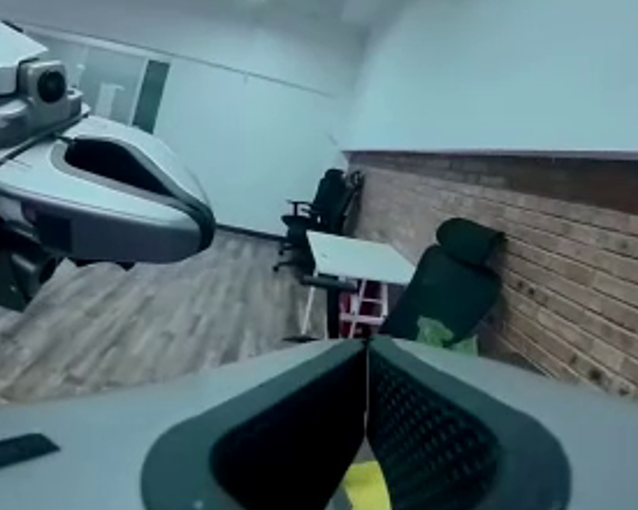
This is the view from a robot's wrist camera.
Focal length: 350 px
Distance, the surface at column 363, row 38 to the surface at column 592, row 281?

4.30 meters

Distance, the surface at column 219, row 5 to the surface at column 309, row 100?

1.74 meters

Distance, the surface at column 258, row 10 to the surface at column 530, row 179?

4.20 meters

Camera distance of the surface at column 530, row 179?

1.11 meters

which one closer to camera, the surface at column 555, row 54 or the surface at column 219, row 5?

the surface at column 555, row 54

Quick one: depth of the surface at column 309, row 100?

4.18 meters

